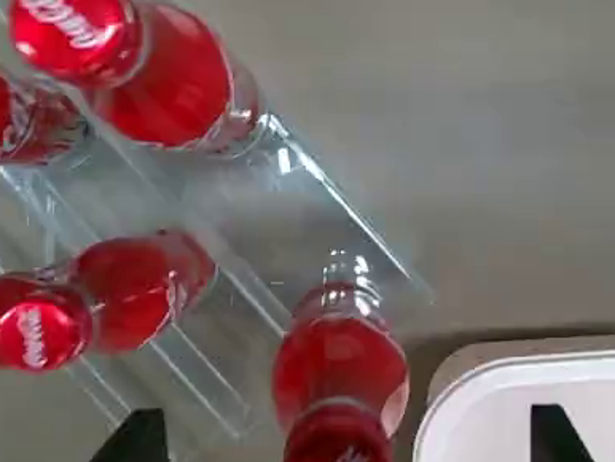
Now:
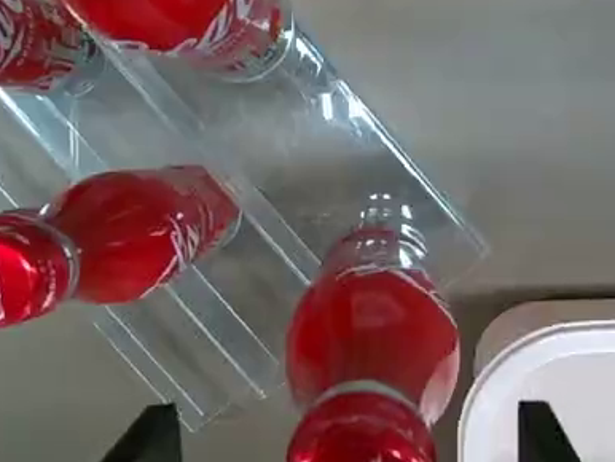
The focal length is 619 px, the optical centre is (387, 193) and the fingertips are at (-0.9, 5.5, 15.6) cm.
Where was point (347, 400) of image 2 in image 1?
[326, 410]
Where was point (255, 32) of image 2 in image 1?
[238, 122]
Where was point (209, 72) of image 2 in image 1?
[198, 154]
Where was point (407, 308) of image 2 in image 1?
[368, 345]
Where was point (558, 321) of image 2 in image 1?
[499, 357]
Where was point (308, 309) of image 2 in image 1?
[289, 348]
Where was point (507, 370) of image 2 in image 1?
[454, 399]
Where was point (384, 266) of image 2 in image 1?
[349, 314]
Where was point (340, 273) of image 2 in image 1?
[314, 319]
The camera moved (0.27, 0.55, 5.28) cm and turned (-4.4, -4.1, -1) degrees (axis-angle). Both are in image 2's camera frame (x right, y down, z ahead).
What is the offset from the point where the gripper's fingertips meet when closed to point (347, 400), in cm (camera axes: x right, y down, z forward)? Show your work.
Same point in image 1: (326, 410)
Lens distortion: small
With the camera's turn undone = (326, 410) rotated by (4.4, 4.1, 1) degrees = (368, 356)
Disparity in y = 356 − 400 = -44 px
Pixels from centre = 356 − 193 = 163 px
Depth = (focal length × move down − pixels from centre × move ahead) / disparity = (619 × 0.55 − 163 × 5.28) / (-44) = (340.45 − 860.64) / (-44) = -520.19 / (-44) = 11.8 cm
Right of the camera = (x − centre x) × depth / focal length = (347 − 387) × 11.8 / 619 = -0.8 cm
Down from the camera = (y − centre y) × depth / focal length = (400 − 193) × 11.8 / 619 = 3.9 cm
From the fingertips = (right, down, depth) − fingertips = (-0.8, 3.9, 11.8) − (-0.9, 5.5, 15.6) = (0.1, -1.6, -3.8) cm
Between the fingers? no
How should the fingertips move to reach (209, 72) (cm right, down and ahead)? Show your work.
Same point in image 1: (198, 154)
Lens distortion: small
With the camera's turn undone = (198, 154) rotated by (4.4, 4.1, 1) degrees = (245, 104)
Disparity in x = 245 − 209 = 36 px
Pixels from centre = 245 − 387 = -142 px
Depth = (focal length × move right − pixels from centre × move ahead) / disparity = (619 × 0.27 − (-142) × 5.28) / 36 = (167.13 − (-749.76)) / 36 = 916.89 / 36 = 25.5 cm
Right of the camera = (x − centre x) × depth / focal length = (209 − 387) × 25.5 / 619 = -7.3 cm
Down from the camera = (y − centre y) × depth / focal length = (72 − 193) × 25.5 / 619 = -5.0 cm
From the fingertips = (right, down, depth) − fingertips = (-7.3, -5.0, 25.5) − (-0.9, 5.5, 15.6) = (-6.4, -10.5, 9.9) cm
Between the fingers? no
